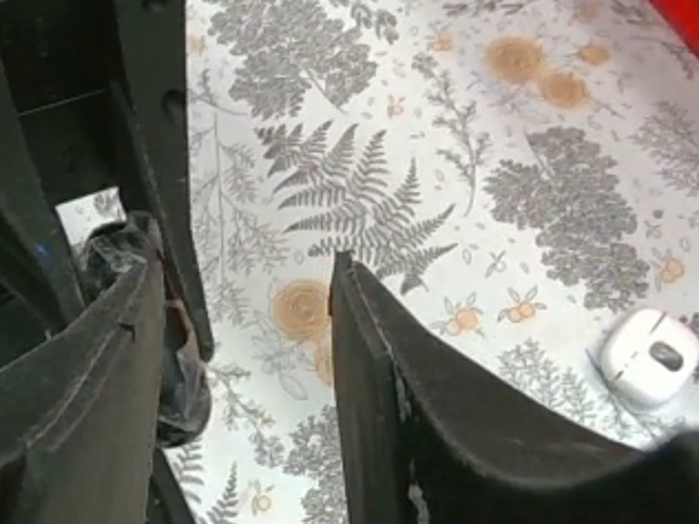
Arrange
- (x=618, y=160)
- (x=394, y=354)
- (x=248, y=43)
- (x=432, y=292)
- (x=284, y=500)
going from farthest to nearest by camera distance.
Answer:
(x=248, y=43)
(x=618, y=160)
(x=432, y=292)
(x=284, y=500)
(x=394, y=354)

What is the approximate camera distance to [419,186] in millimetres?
581

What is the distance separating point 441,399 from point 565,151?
20.65 inches

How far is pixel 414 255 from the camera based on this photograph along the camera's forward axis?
56.1 cm

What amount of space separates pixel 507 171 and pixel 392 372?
1.650ft

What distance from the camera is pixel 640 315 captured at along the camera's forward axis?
20.61 inches

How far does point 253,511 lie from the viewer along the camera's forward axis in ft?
1.641

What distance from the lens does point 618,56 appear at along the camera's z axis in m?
0.620

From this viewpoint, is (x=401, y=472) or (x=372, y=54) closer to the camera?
(x=401, y=472)

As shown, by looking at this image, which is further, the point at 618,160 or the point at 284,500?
the point at 618,160

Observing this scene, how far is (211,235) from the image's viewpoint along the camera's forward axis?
0.567 meters

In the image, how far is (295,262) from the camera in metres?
0.559

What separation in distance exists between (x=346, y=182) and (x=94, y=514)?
0.503m

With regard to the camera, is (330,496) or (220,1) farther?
(220,1)

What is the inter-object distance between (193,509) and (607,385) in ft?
0.811

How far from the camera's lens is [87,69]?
0.254 metres

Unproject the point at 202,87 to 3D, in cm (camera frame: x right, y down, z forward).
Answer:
(-10.6, -12.6, 61.3)

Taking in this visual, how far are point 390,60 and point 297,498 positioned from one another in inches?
12.07

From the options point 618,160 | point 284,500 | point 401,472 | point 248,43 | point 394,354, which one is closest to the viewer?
point 401,472

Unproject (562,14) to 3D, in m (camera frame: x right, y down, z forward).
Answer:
(0.155, -0.181, 0.635)

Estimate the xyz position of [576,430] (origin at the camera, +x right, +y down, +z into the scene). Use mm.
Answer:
(20, 15, 84)

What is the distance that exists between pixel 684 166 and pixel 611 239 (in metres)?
0.074

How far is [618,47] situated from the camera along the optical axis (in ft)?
2.042
